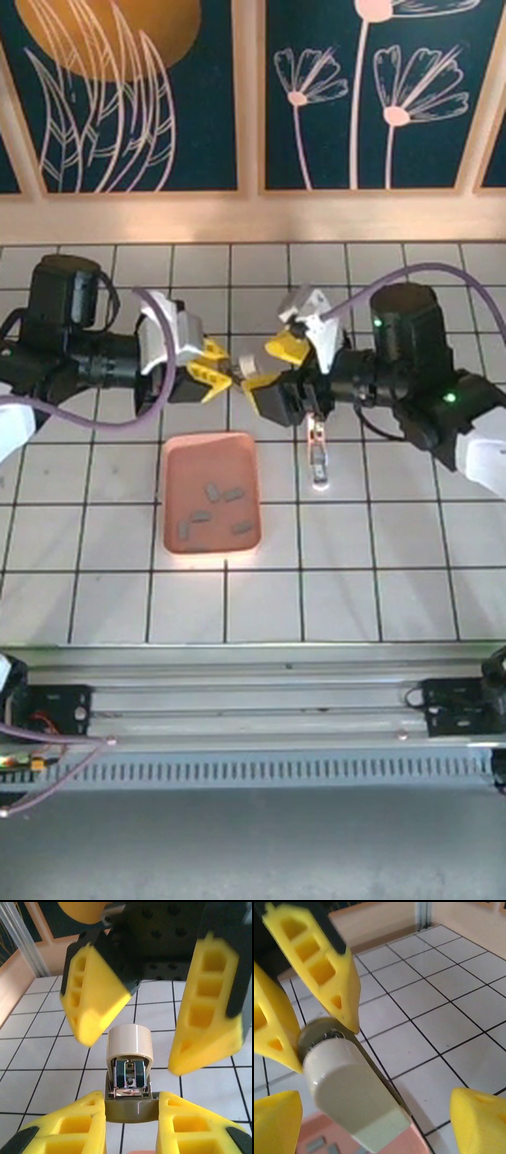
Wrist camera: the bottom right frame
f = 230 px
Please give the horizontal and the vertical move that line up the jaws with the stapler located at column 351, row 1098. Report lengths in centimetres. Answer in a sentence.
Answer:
To center the stapler located at column 351, row 1098 on the tool axis, the gripper moves 0.8 centimeters left and 1.0 centimeters up.
